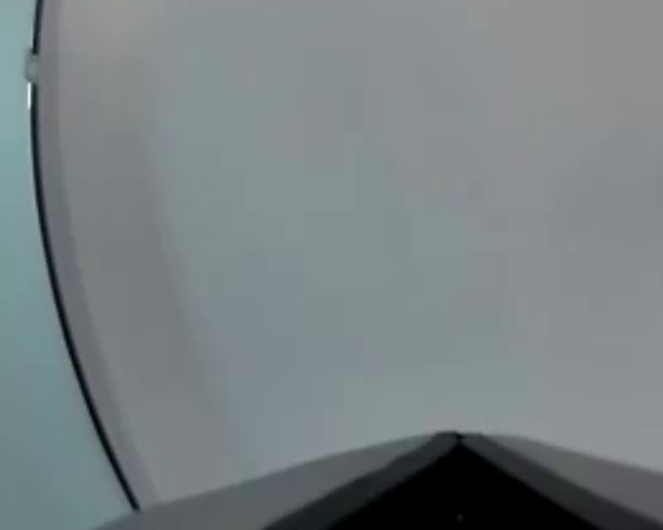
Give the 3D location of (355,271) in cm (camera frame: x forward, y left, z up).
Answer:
(62.0, -3.8, -1.0)

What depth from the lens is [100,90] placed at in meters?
0.88

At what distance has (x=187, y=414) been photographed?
966mm

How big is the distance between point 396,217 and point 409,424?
1.139ft

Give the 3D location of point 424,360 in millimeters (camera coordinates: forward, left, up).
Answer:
(572, -139, -150)

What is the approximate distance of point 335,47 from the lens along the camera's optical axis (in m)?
0.57

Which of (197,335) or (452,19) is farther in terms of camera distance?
(197,335)

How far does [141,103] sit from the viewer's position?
3.069 feet

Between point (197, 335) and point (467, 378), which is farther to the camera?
point (197, 335)

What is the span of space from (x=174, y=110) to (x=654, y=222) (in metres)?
0.95

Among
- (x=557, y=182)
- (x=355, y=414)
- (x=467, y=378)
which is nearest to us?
(x=557, y=182)

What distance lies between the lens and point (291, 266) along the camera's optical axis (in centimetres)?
70.5

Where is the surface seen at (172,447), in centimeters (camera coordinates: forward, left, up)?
(88.9, 39.3, -42.9)

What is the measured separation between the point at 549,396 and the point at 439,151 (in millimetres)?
374

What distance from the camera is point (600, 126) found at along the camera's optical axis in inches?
13.94

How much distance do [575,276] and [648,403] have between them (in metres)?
0.20

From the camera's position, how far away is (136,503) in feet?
2.65

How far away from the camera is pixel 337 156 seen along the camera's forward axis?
1.968 feet

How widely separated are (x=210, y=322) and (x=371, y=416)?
44.1cm

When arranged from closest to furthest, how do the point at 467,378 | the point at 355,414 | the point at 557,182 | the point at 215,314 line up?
the point at 557,182 → the point at 467,378 → the point at 355,414 → the point at 215,314

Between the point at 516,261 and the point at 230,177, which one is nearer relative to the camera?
the point at 516,261

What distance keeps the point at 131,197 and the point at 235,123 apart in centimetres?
38.1

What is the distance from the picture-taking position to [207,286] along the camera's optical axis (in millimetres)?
883
